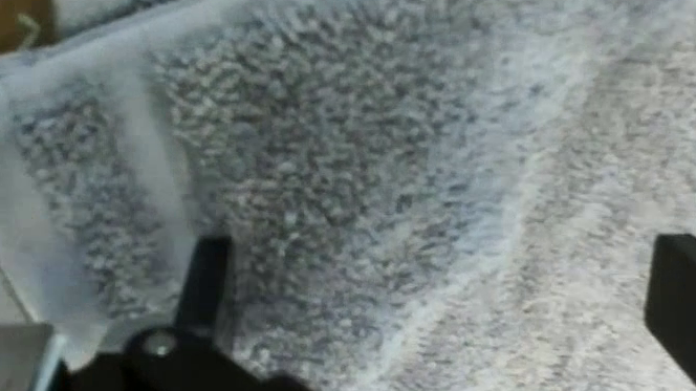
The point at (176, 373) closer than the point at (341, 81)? Yes
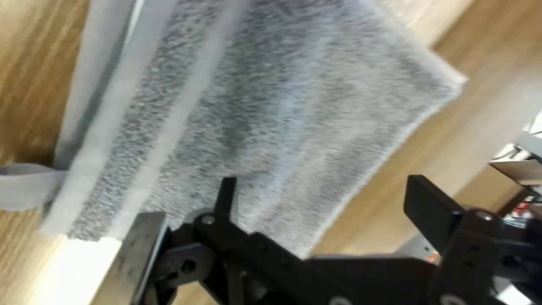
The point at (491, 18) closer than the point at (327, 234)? Yes
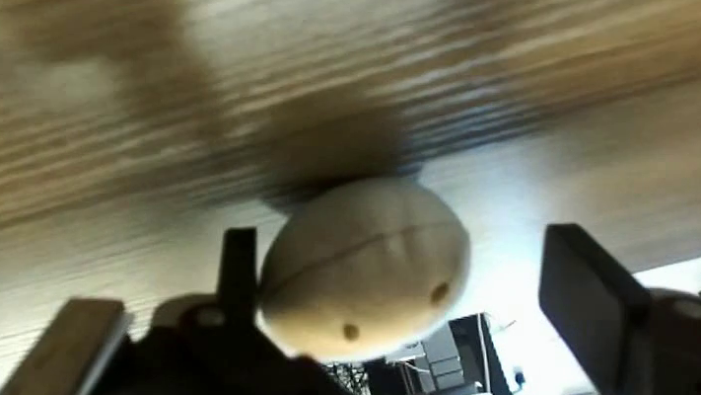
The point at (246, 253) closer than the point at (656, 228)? Yes
